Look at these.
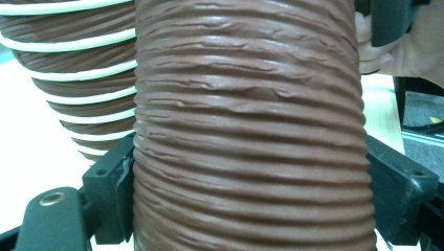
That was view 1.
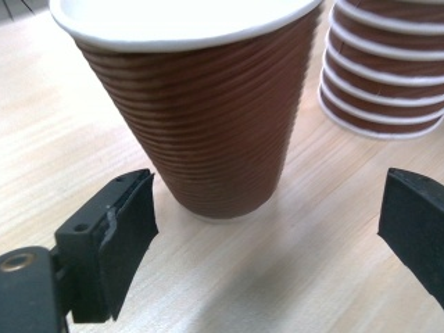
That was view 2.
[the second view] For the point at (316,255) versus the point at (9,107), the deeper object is the point at (9,107).
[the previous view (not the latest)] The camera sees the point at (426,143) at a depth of 33 inches.
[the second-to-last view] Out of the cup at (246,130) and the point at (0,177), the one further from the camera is the point at (0,177).
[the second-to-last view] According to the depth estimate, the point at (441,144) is 32 inches from the camera.
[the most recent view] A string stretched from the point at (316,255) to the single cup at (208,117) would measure 4 inches.
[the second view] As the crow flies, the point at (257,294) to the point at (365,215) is 3 inches.
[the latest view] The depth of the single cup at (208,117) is 4 inches.
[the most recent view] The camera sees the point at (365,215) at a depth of 6 inches.
